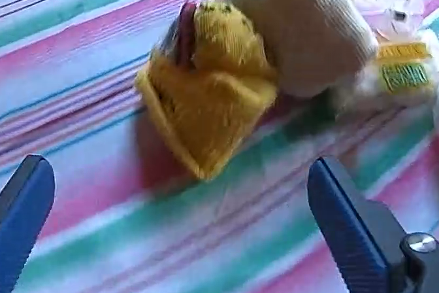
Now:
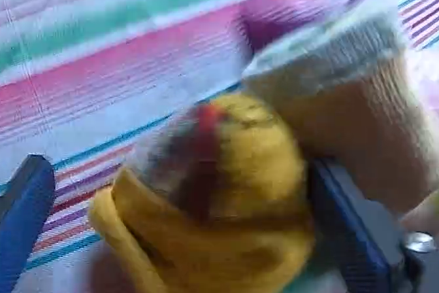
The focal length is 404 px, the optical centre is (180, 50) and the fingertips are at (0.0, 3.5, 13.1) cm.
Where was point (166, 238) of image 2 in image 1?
[170, 84]
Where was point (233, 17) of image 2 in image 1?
out of view
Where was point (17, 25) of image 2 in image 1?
out of view
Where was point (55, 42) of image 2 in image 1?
out of view
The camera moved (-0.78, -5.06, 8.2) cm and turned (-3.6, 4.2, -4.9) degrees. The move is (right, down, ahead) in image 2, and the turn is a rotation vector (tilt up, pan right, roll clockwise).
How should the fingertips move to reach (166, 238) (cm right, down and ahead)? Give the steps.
In image 1: (170, 84)
Lens distortion: too large to triangulate
Estimated depth ≈ 10.1 cm
Right of the camera ≈ -0.4 cm
Down from the camera ≈ 5.1 cm
Offset = (right, down, depth) − fingertips = (-0.4, 5.1, 10.1) − (0.0, 3.5, 13.1) = (-0.4, 1.6, -3.0) cm
Between the fingers? maybe
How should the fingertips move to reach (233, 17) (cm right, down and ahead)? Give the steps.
In image 1: out of view, so can't triangulate
Estimated depth ≈ 19.4 cm
Right of the camera = (x − centre x) × depth / focal length = (233 − 180) × 19.4 / 404 = 2.5 cm
Down from the camera = (y − centre y) × depth / focal length = (17 − 50) × 19.4 / 404 = -1.6 cm
Offset = (right, down, depth) − fingertips = (2.5, -1.6, 19.4) − (0.0, 3.5, 13.1) = (2.5, -5.1, 6.3) cm
Between the fingers? no
